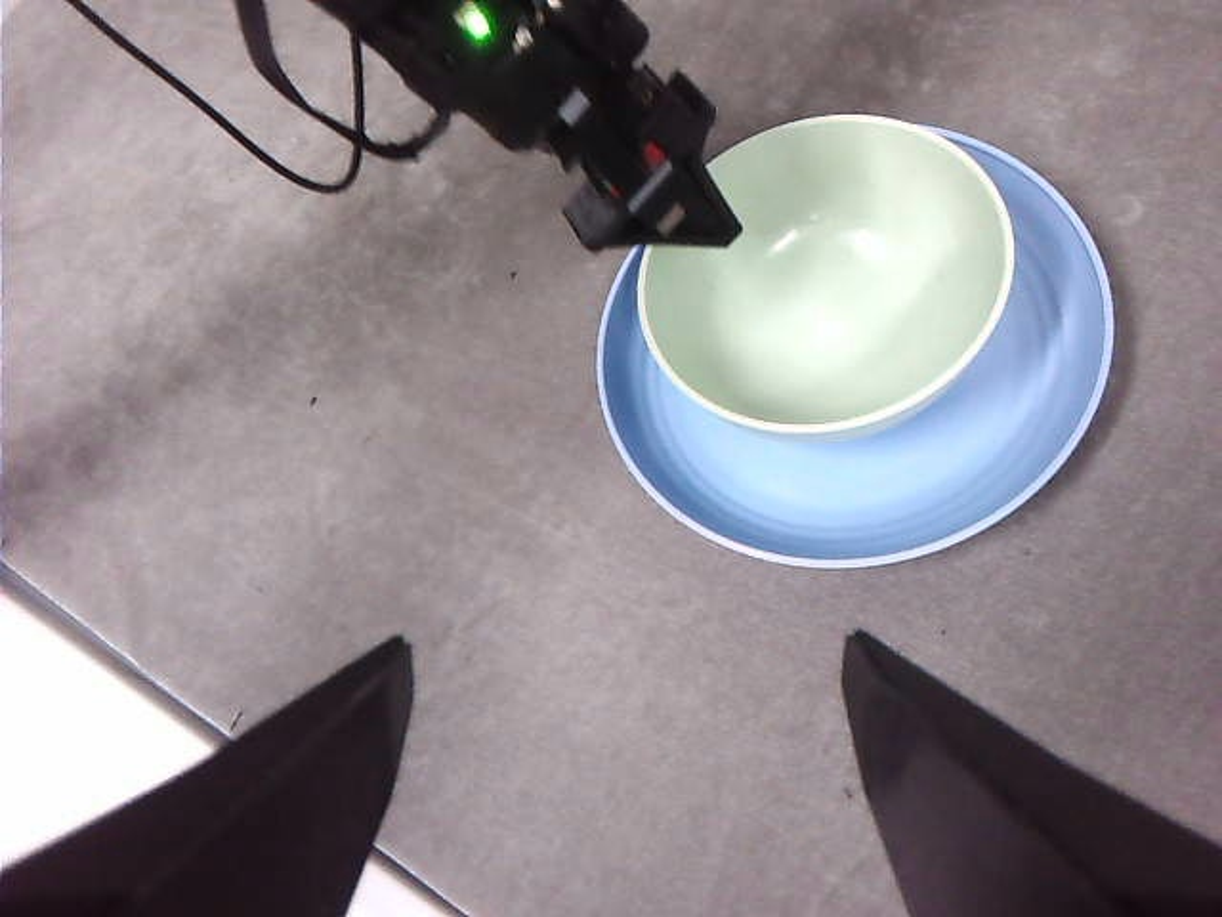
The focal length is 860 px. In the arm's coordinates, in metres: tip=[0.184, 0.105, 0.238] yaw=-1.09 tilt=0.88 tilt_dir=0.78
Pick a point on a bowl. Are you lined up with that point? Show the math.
Bowl: at (820, 266)
Going straight down, the gripper lands at: (828, 798)
Error right in the image ≈ 0.019 m
Error up in the image ≈ 0.221 m
Image right, in the arm's axes = (cos(yaw), sin(yaw)) = (cos(-1.09), sin(-1.09)) = (0.462, -0.887)
Image up, in the arm's axes = (-sin(yaw), cos(yaw)) = (0.887, 0.462)
Move = error right · image right + error up · image up = 0.019 · (0.462, -0.887) + 0.221 · (0.887, 0.462) = (0.205, 0.085) m
Goal = tip + move = (0.184, 0.105) + (0.205, 0.085) = (0.389, 0.190) m
Length of the move = √(0.205² + 0.085²) = 0.222 m
Lined up (within 0.02 m)? 0.222 ≥ 0.02, so no
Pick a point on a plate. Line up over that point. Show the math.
Plate: at (1030, 421)
Going straight down, the gripper lands at: (828, 798)
Error right in the image ≈ 0.089 m
Error up in the image ≈ 0.132 m
Image right, in the arm's axes = (cos(yaw), sin(yaw)) = (cos(-1.09), sin(-1.09)) = (0.462, -0.887)
Image up, in the arm's axes = (-sin(yaw), cos(yaw)) = (0.887, 0.462)
Move = error right · image right + error up · image up = 0.089 · (0.462, -0.887) + 0.132 · (0.887, 0.462) = (0.158, -0.018) m
Goal = tip + move = (0.184, 0.105) + (0.158, -0.018) = (0.342, 0.087) m
Length of the move = √(0.158² + (-0.018)²) = 0.159 m
Already lined up (within 0.02 m)? 0.159 ≥ 0.02, so no
